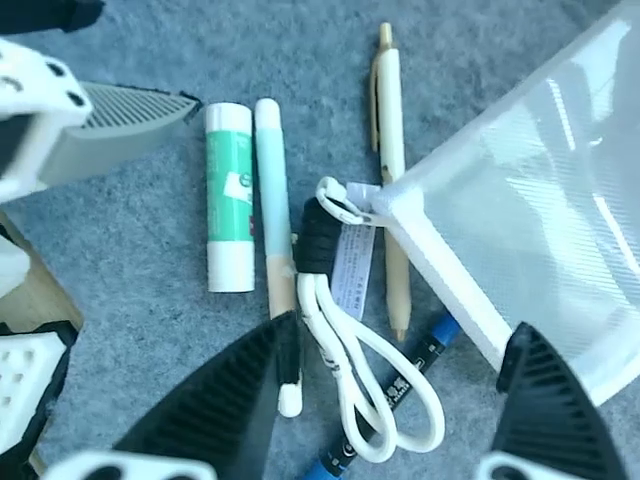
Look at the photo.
Operator: 4 centimetres of clearance, enough for the green-and-white glue stick? (yes/no)
Robot: yes
Operator: What's the as-the-crow-flies distance from the blue marker seen at (x=334, y=462) to the pale mint pen seen at (x=270, y=139)? Round it. Spell it out.
Robot: fourteen centimetres
Operator: What's the real length of the green-and-white glue stick, longest dimension? Round it. Spell it out.
Robot: eight centimetres
Operator: What's the distance from my viewpoint to the blue marker seen at (x=334, y=462)? Round it. Spell it out.
Robot: twenty centimetres
